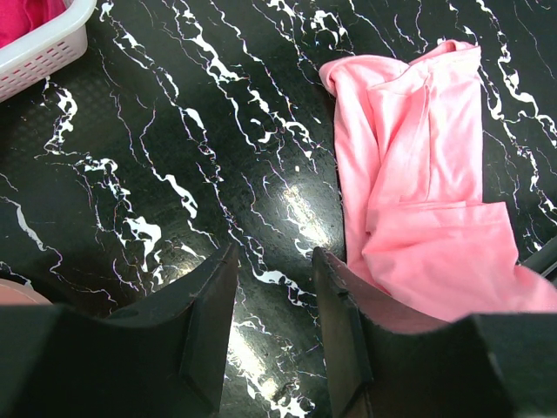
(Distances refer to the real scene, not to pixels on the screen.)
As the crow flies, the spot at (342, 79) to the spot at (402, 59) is 3.8 in.
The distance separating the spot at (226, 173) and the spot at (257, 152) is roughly 1.6 in.
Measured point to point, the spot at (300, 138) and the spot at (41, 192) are 10.6 in apart.
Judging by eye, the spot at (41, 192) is 13.1 in from the camera.
